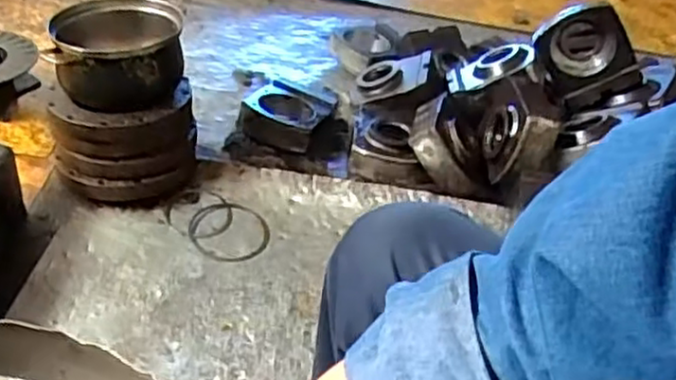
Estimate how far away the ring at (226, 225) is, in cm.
124.7
